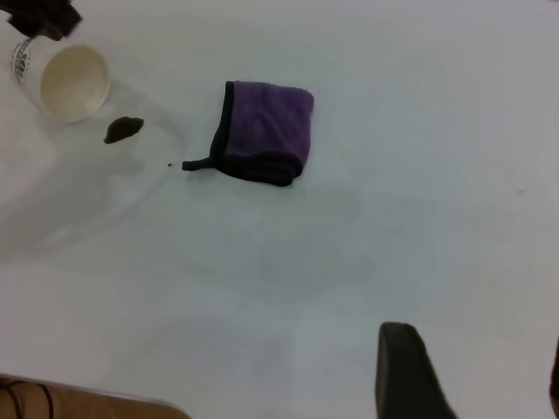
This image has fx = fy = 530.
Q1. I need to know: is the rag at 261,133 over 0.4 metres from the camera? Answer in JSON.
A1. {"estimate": true}

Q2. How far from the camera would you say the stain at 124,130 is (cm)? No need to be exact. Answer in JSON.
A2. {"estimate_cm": 61}

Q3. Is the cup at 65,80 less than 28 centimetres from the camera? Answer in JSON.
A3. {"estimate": false}

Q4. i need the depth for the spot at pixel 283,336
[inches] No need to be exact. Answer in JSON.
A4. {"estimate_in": 19}

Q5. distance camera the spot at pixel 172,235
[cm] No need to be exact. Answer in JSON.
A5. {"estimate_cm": 54}

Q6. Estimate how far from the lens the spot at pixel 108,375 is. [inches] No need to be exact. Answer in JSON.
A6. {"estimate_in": 18}

